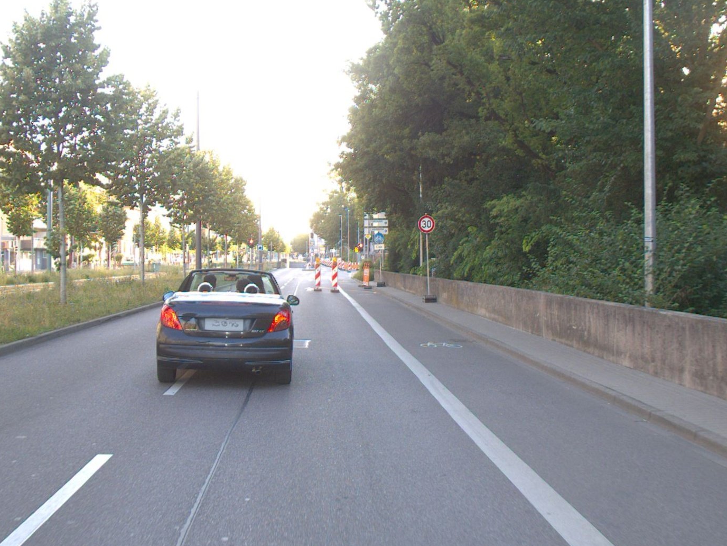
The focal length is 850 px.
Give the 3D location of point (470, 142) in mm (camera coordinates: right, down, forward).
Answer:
(3484, -4047, 27836)

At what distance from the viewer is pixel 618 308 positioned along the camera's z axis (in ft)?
40.6

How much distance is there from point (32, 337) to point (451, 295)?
1539cm

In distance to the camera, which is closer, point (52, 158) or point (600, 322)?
point (600, 322)

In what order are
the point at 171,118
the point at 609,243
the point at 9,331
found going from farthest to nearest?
the point at 171,118, the point at 609,243, the point at 9,331

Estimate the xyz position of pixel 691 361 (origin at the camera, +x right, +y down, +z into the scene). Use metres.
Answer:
(3.81, 0.97, 10.07)

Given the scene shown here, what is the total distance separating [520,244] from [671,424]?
13.8m

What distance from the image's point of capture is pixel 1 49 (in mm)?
19990

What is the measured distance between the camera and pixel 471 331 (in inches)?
733

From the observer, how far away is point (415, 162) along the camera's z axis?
3557 cm

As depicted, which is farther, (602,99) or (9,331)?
(602,99)

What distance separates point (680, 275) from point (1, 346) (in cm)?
1014

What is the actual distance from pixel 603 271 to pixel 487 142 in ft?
44.4

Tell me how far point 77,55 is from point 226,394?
1368 cm

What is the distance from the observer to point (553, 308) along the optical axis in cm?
1565

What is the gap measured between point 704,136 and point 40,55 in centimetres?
1464

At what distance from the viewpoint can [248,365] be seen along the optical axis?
967cm

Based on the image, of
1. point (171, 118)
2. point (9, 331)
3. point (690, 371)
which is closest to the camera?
point (690, 371)

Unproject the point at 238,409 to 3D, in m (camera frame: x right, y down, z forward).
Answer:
(-1.31, 1.36, 8.90)

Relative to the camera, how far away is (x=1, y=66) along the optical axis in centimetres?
2053

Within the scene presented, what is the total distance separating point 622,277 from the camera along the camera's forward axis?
13486 mm

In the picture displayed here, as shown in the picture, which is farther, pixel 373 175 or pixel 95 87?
pixel 373 175

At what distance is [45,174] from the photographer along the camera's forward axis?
2082 cm
